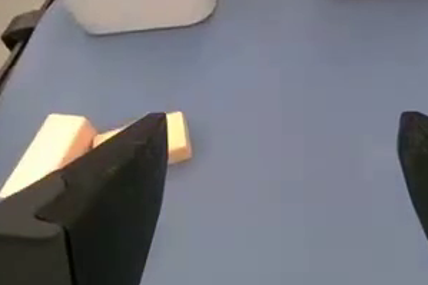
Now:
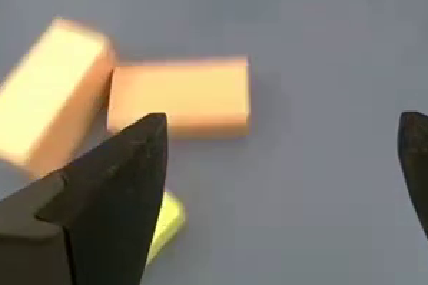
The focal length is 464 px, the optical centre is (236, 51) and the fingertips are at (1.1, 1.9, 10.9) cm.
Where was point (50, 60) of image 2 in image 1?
[48, 138]
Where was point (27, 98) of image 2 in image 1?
[36, 163]
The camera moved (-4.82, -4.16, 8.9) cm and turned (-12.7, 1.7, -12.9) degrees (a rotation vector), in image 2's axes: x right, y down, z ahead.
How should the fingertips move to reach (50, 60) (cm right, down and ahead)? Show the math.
Same point in image 1: (48, 138)
Lens distortion: small
Corrected for the turn = (48, 138) rotated by (12.7, -1.7, 12.9) degrees = (30, -10)
Shift in y = -10 - 60 = -70 px
Pixels from centre = -10 - 51 = -61 px
Depth = (focal length × move down - pixels from centre × move ahead) / shift = (464 × (-4.16) - (-61) × 8.9) / (-70) = (-1930.24 - (-542.9)) / (-70) = -1387.34 / (-70) = 19.8 cm
Right of the camera = (x - centre x) × depth / focal length = (50 - 236) × 19.8 / 464 = -7.9 cm
Down from the camera = (y - centre y) × depth / focal length = (60 - 51) × 19.8 / 464 = 0.4 cm
Offset = (right, down, depth) - fingertips = (-7.9, 0.4, 19.8) - (1.1, 1.9, 10.9) = (-9.0, -1.5, 8.9) cm
Would the fingertips close on that exact spot? no
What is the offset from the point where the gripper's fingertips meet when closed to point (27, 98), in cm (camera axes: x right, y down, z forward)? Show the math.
Same point in image 1: (36, 163)
Lens distortion: small
Corrected for the turn = (36, 163) rotated by (12.7, -1.7, 12.9) degrees = (15, 11)
Shift in y = 11 - 98 = -87 px
Pixels from centre = 11 - 51 = -40 px
Depth = (focal length × move down - pixels from centre × move ahead) / shift = (464 × (-4.16) - (-40) × 8.9) / (-87) = (-1930.24 - (-356)) / (-87) = -1574.24 / (-87) = 18.1 cm
Right of the camera = (x - centre x) × depth / focal length = (27 - 236) × 18.1 / 464 = -8.2 cm
Down from the camera = (y - centre y) × depth / focal length = (98 - 51) × 18.1 / 464 = 1.8 cm
Offset = (right, down, depth) - fingertips = (-8.2, 1.8, 18.1) - (1.1, 1.9, 10.9) = (-9.3, -0.1, 7.2) cm
Would the fingertips close on that exact spot? no
